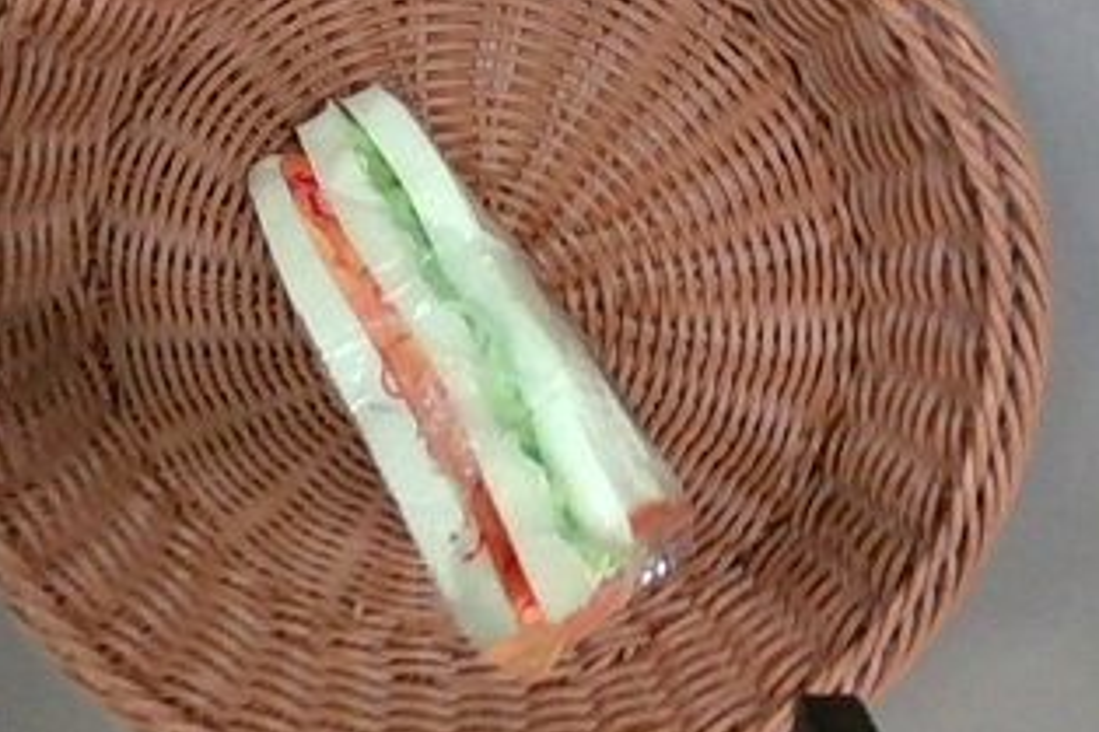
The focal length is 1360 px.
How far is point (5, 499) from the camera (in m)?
0.366
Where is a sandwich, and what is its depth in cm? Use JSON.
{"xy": [537, 502], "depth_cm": 29.1}
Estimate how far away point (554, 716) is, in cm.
39.5
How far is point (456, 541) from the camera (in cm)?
29.6
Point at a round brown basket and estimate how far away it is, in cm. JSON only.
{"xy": [659, 29], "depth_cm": 36.0}
